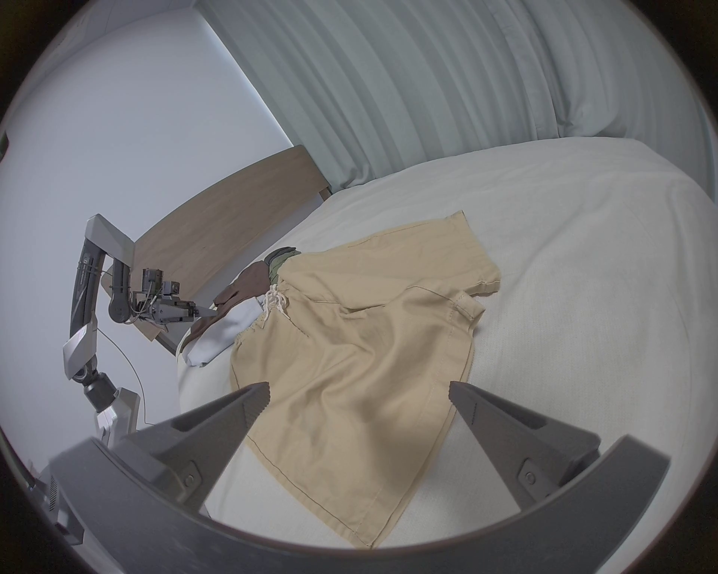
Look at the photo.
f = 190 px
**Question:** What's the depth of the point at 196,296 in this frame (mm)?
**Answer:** 798 mm

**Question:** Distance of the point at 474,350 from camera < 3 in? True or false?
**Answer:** false

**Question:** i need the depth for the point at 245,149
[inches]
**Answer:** 39 in

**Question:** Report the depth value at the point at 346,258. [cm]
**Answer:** 39 cm

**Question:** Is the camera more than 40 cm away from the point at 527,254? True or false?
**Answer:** false

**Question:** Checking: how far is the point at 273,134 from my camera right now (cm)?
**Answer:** 111 cm

